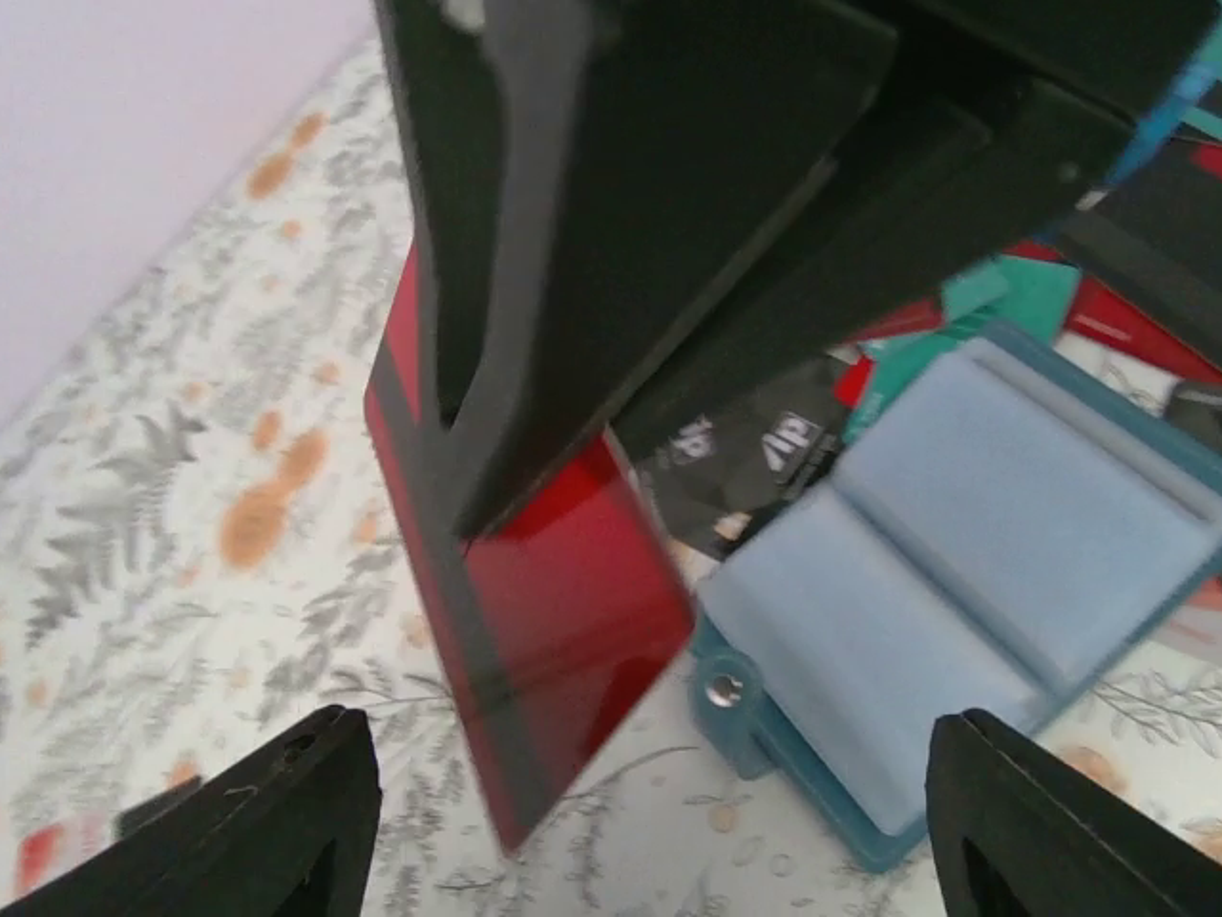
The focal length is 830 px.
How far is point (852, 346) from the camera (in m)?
0.312
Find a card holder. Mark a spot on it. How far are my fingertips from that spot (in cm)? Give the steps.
Where the fingertips would meet: pixel (655, 755), depth ≈ 9.5 cm
Card holder: pixel (1020, 520), depth ≈ 24.2 cm
Forward = object depth − fingertip depth = 24.2 − 9.5 = 14.7 cm
Right of the fingertips ≈ 11.0 cm
Down from the fingertips ≈ -1.6 cm
Total distance = √(forward² + right² + down²) = √(14.7² + 11.0² + (-1.6)²) = 18.4 cm
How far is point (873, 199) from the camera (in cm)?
6.4
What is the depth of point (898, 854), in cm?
22.8
